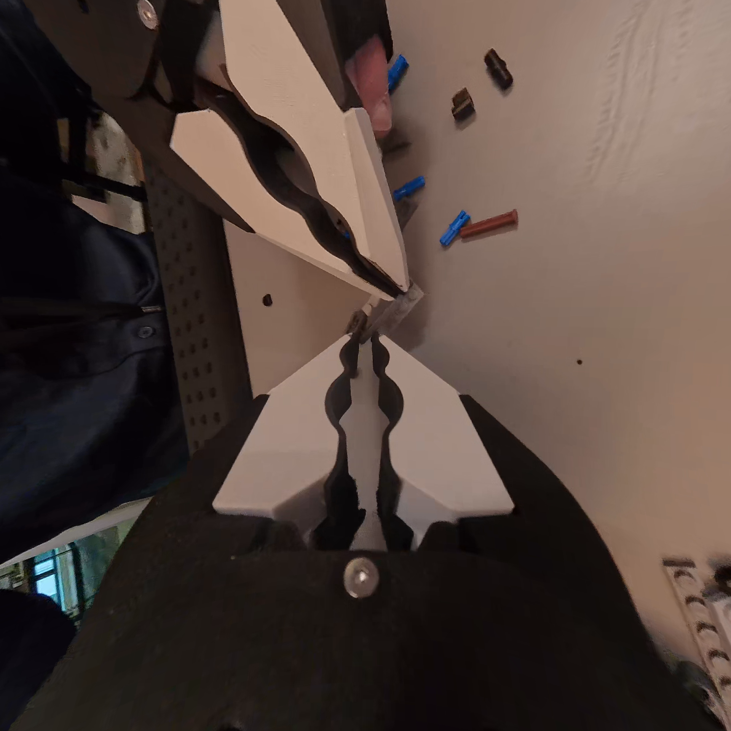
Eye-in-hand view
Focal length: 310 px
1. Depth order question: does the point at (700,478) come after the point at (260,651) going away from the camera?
Yes.
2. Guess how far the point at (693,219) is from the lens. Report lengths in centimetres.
The point at (693,219) sits about 9.7 centimeters away.
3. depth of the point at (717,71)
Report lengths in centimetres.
Looks like 9.1 centimeters.
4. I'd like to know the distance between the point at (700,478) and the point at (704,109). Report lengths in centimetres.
Best guess: 11.5 centimeters.
